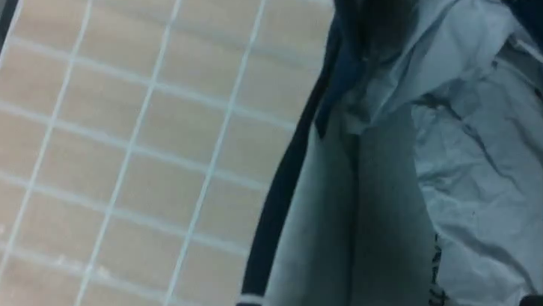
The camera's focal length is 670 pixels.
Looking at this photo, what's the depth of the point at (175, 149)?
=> 40.1 cm or so.
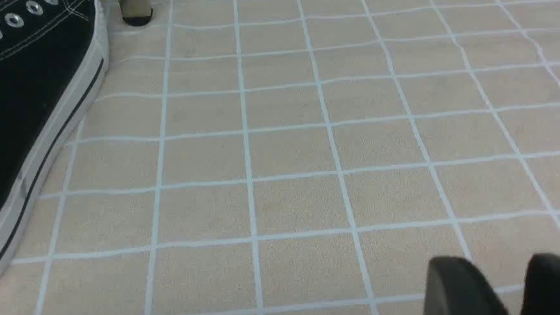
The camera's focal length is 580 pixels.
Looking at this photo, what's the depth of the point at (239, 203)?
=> 30.8 cm or so.
